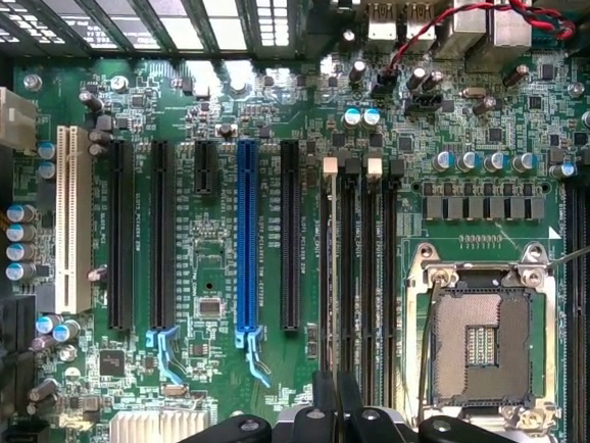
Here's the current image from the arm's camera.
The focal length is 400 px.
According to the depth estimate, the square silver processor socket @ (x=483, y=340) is 19.8 centimetres from the camera.
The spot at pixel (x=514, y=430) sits 18.9 centimetres from the camera.
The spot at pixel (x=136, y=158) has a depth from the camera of 20.0 centimetres.
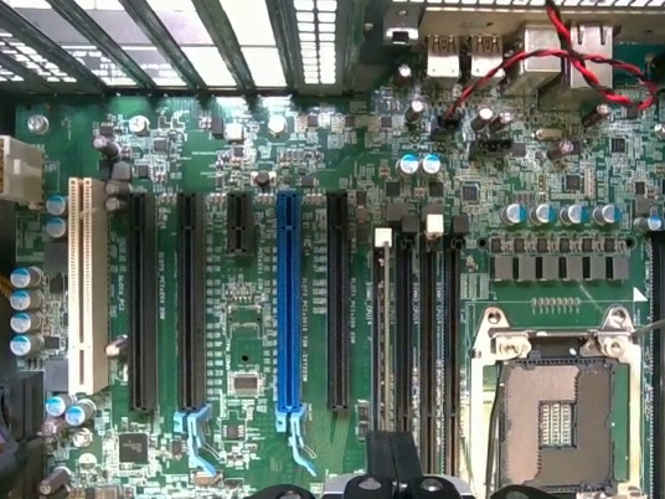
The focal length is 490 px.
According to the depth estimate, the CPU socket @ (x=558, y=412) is 20.8 centimetres from the camera.
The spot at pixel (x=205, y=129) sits 21.2 centimetres from the camera.
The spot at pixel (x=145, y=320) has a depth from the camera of 20.5 centimetres.
